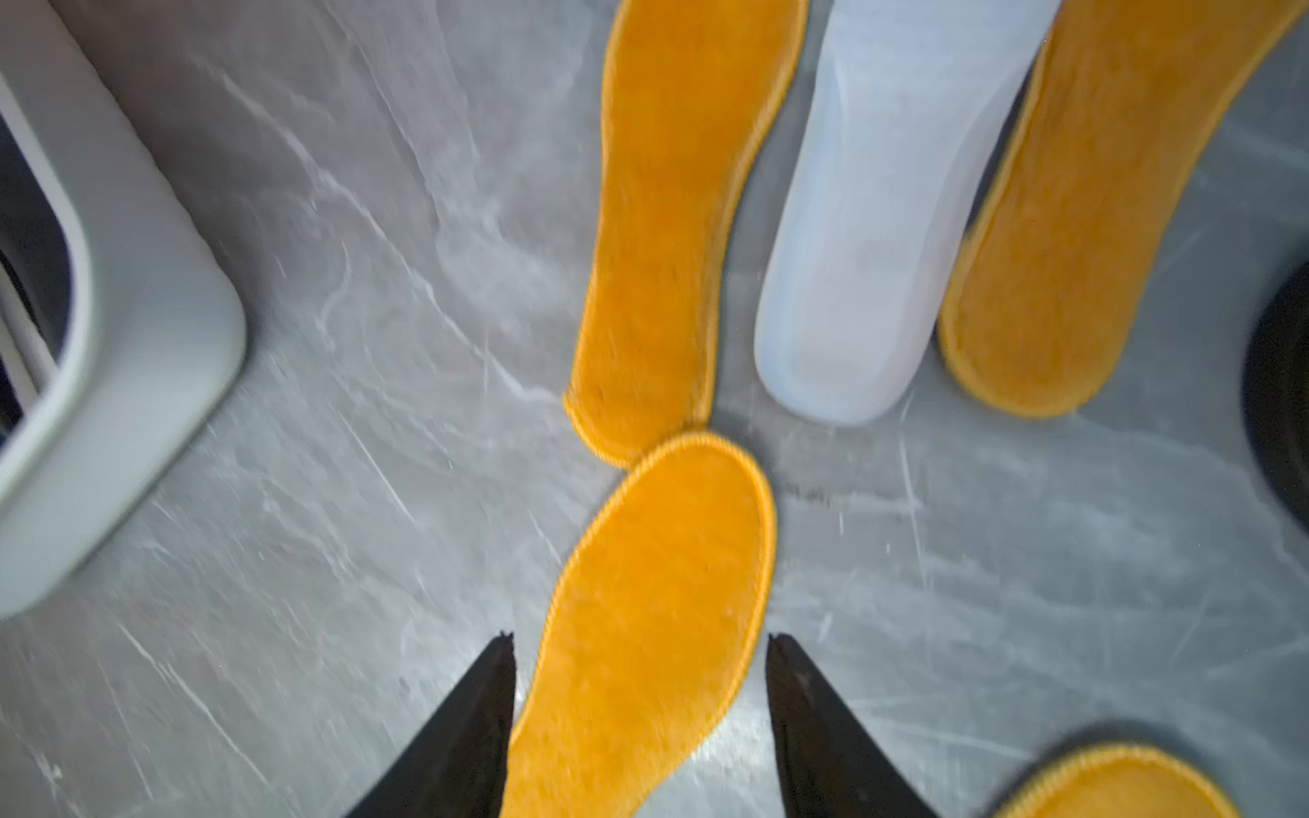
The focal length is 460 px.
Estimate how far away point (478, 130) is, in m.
0.216
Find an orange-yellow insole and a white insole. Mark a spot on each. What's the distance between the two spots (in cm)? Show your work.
Orange-yellow insole: at (661, 594), depth ≈ 18.4 cm
White insole: at (920, 63), depth ≈ 16.7 cm
Difference across the image ≈ 21.0 cm
Depth difference = 18.4 - 16.7 = 1.7 cm
Total distance = √(difference across the image² + depth difference²) = √(21.0² + 1.7²) = 21.1 cm
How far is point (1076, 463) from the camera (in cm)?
16.0
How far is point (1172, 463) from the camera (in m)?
0.155
